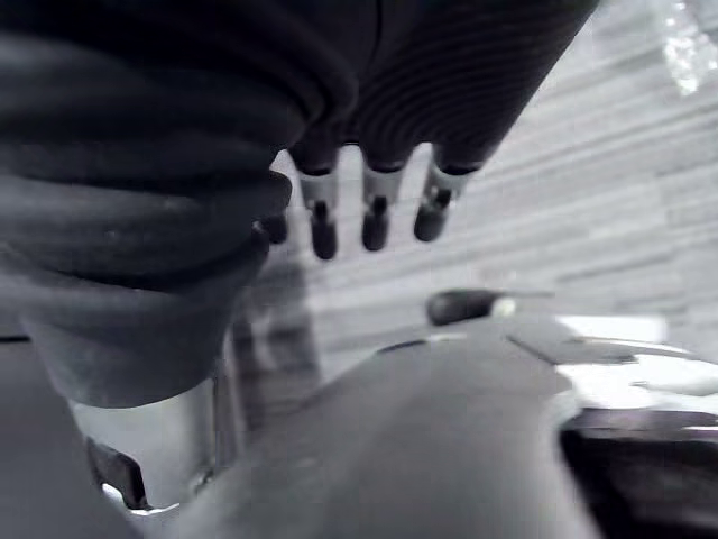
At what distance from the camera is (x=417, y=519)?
6.4 centimetres

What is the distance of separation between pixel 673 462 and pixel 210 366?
5.22 inches

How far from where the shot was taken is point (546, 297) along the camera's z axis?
49.4cm

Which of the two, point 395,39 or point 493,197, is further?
point 493,197

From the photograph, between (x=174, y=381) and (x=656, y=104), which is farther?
(x=656, y=104)

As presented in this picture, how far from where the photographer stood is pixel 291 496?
0.069m

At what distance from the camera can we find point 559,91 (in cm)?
50.2

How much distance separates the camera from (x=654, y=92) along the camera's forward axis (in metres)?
0.461

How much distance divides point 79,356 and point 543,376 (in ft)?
0.431

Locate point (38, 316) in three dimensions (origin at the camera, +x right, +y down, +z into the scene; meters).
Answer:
(-0.048, 0.005, 0.052)

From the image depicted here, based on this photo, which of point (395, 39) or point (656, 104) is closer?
point (395, 39)

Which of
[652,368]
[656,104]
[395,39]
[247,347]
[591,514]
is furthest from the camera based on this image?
[247,347]

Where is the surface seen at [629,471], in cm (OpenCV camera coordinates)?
(8.5, 5.8, 10.1)

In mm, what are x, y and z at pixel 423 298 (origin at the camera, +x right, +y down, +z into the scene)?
(124, 28, 558)

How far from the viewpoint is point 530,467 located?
83 mm

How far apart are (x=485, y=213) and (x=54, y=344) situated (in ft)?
1.813

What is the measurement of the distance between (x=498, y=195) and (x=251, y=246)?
0.536 meters

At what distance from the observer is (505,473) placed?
0.080 m

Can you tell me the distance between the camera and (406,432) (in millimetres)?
84

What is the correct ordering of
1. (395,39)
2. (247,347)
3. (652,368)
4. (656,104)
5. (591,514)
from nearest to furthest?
(395,39) → (591,514) → (652,368) → (656,104) → (247,347)

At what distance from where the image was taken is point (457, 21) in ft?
0.197

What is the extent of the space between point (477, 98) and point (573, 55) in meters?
0.592

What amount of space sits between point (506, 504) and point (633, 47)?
2.176 ft
